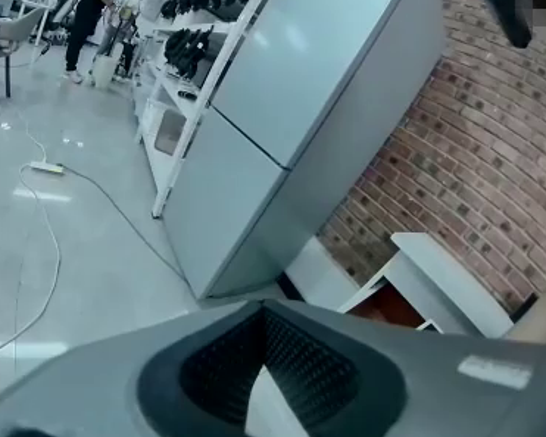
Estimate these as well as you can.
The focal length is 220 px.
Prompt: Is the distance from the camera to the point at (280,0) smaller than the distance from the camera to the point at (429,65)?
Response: yes

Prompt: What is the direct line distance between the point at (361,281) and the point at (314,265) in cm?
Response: 25.5 centimetres

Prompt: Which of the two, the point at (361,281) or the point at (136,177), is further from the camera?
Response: the point at (136,177)

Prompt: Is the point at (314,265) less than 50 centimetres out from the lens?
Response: no

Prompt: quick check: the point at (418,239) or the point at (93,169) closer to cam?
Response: the point at (418,239)

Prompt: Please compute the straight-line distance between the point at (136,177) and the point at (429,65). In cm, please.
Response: 170.1 centimetres

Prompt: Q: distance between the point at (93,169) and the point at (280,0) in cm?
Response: 131.7 centimetres

